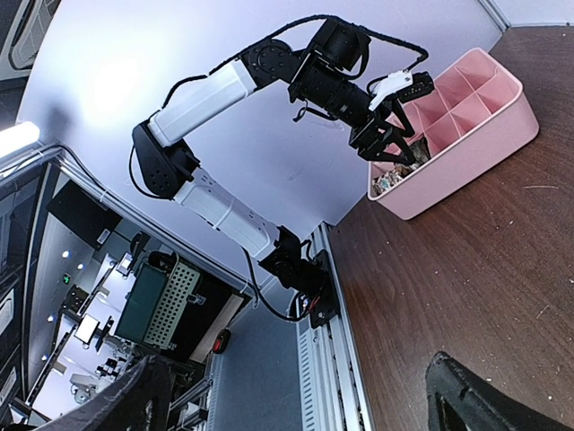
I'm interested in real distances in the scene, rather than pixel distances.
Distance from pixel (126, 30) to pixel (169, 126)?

Straight line: 36.3 cm.

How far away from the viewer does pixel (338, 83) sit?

The camera is 39.1 cm from pixel (338, 83).

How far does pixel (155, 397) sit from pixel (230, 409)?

It comes to 66.3 cm.

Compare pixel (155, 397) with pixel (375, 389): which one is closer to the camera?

I'd say pixel (155, 397).

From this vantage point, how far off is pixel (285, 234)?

57.4 cm from the camera.

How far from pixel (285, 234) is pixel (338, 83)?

roughly 29.6 cm

